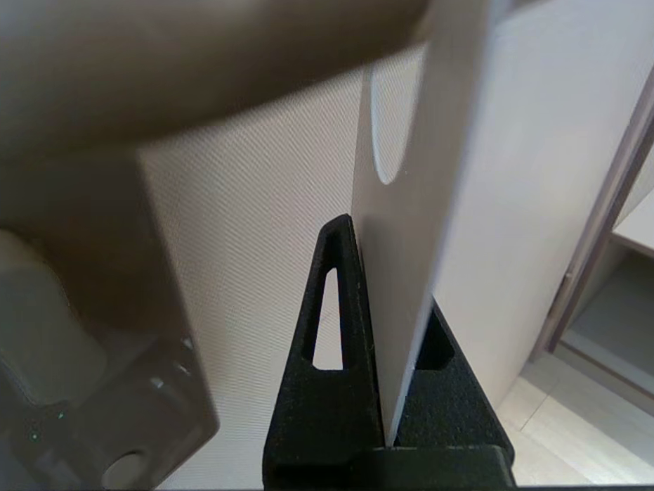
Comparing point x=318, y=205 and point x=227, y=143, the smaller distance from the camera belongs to point x=227, y=143.
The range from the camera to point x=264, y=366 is 0.277 metres.
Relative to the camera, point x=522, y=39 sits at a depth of 0.351 metres.
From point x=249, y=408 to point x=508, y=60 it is 0.311 metres.
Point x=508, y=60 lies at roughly 0.346 metres from the camera.
